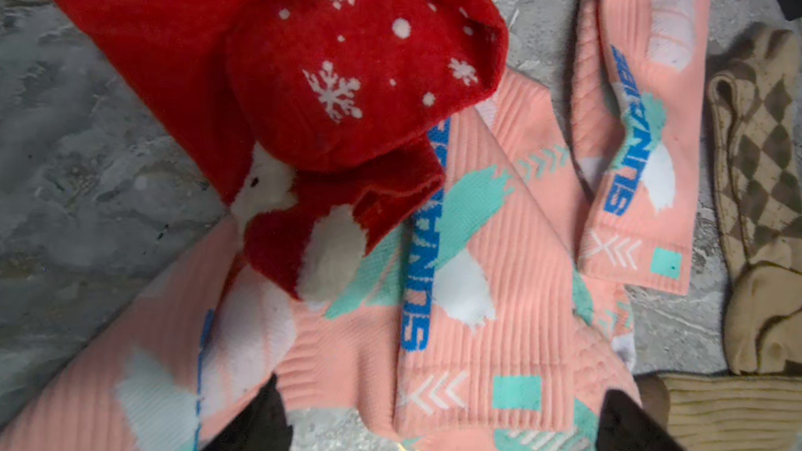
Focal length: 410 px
Estimate the left/right move needed to align the gripper with the red snowflake sock at pixel (297, 83). Reply in plain English.
Lining my fingers up with the red snowflake sock at pixel (297, 83) takes a sideways move of 5.2 cm to the left.

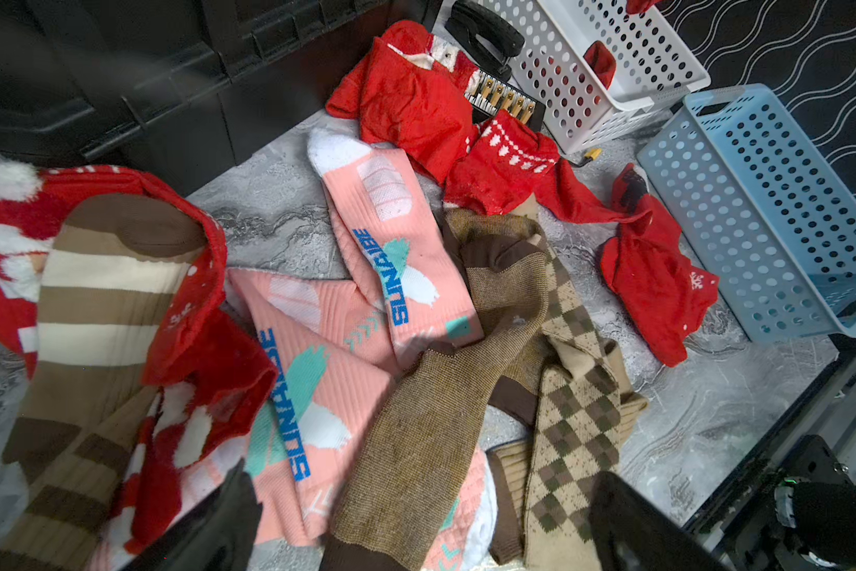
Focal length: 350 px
Estimate the left/right move needed to align the gripper with the brown striped sock at pixel (129, 243). Reply in plain English.
Lining my fingers up with the brown striped sock at pixel (129, 243) takes a sideways move of 17.9 cm to the left.

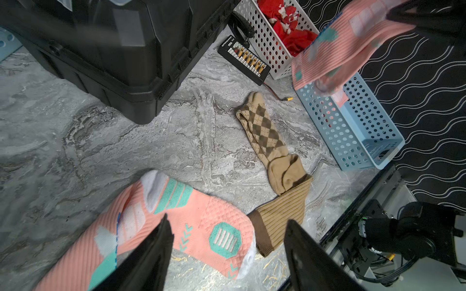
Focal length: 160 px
Estimate the left/right move needed to align the gripper with the tan-brown argyle sock at pixel (290, 180). Reply in plain English.
Lining my fingers up with the tan-brown argyle sock at pixel (290, 180) takes a sideways move of 13.2 cm to the right.

